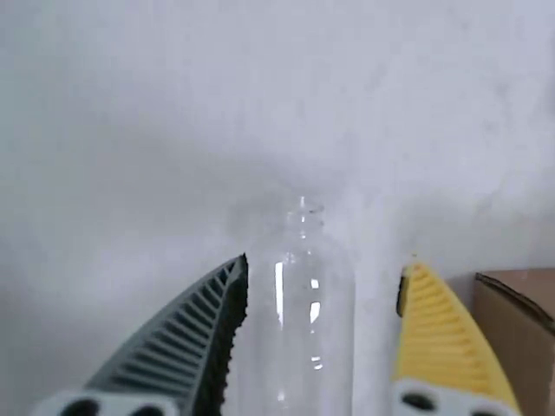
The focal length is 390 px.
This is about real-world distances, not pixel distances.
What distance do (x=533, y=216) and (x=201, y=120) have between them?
0.424 ft

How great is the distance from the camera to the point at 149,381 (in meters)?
0.081

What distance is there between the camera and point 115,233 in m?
0.147

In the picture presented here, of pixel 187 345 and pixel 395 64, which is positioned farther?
pixel 395 64

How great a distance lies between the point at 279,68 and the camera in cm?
13.9

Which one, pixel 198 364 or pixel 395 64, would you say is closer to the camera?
pixel 198 364

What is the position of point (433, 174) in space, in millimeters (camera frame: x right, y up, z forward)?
(57, 13, 145)

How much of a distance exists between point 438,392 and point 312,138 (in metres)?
0.092

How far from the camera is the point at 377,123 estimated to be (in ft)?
0.468

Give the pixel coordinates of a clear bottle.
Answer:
[303, 303]

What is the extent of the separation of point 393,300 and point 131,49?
133 mm

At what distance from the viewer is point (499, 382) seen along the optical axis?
0.260ft

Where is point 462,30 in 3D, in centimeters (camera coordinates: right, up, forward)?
(6.5, 6.3, 13.9)

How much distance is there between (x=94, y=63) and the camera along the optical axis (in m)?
0.138

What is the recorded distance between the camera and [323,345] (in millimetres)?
155

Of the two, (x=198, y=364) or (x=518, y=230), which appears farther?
(x=518, y=230)

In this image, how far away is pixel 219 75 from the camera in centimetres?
13.9

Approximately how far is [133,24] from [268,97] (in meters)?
0.053
